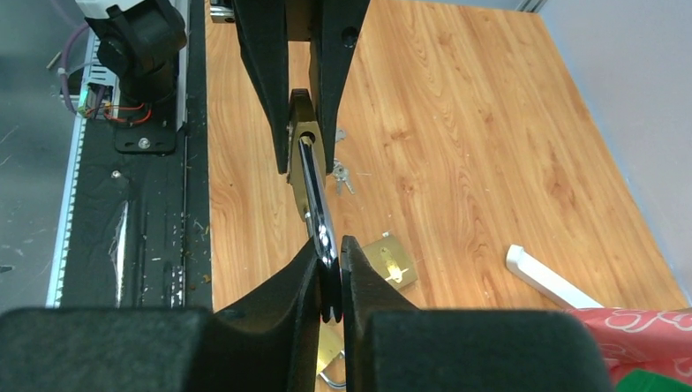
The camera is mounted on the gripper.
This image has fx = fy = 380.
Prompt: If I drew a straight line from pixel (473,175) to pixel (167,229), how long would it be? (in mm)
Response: 443 mm

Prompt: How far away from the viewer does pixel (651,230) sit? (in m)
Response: 0.64 m

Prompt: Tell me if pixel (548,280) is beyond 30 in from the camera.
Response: no

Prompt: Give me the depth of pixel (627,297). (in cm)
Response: 57 cm

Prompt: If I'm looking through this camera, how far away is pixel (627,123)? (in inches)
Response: 26 in

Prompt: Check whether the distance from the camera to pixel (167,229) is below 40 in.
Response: yes

